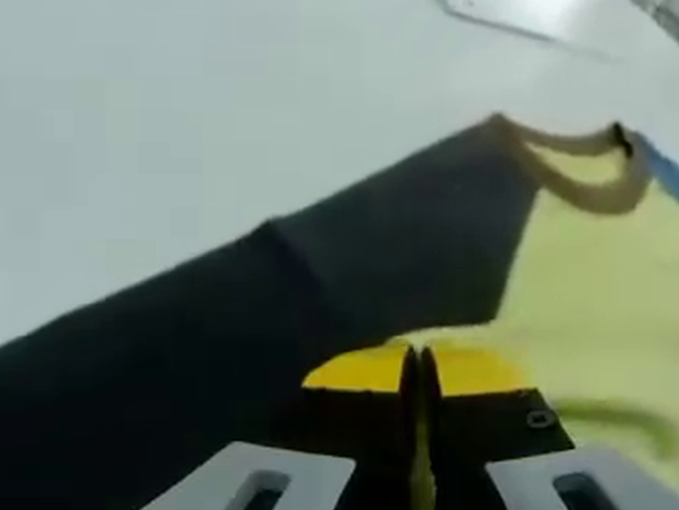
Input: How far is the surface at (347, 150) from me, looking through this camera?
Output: 184 millimeters
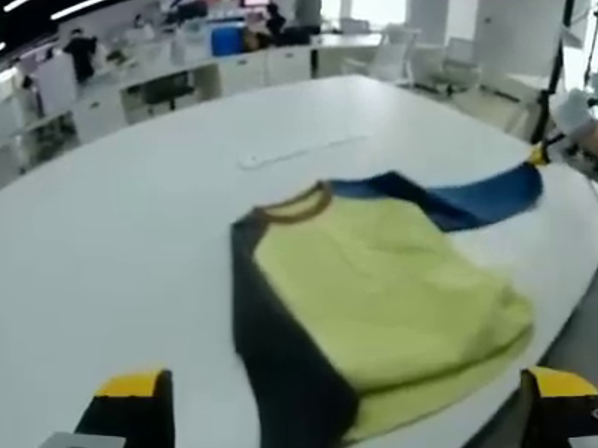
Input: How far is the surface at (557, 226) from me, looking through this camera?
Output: 423 millimeters
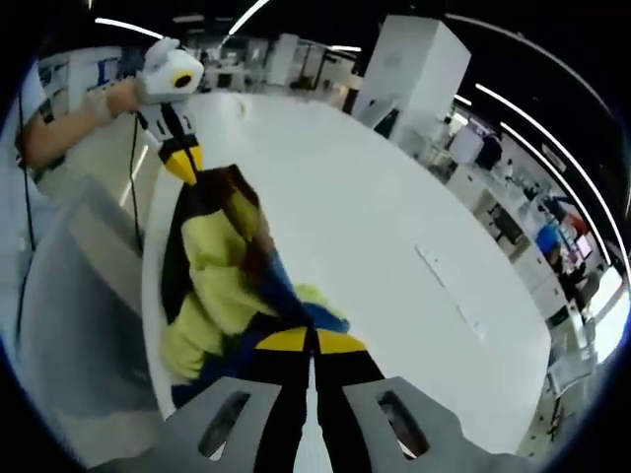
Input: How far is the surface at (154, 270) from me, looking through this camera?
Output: 268 millimeters
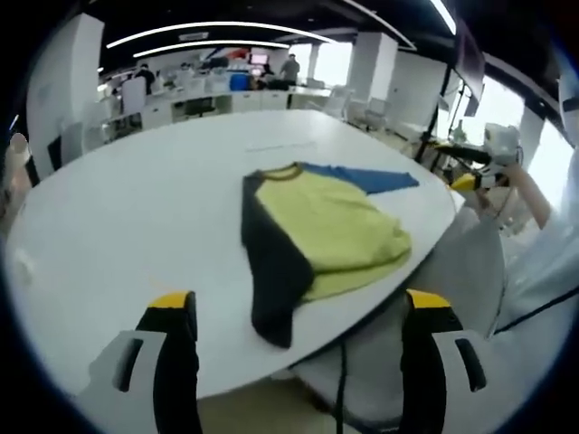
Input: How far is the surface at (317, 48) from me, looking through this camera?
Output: 4759 millimeters
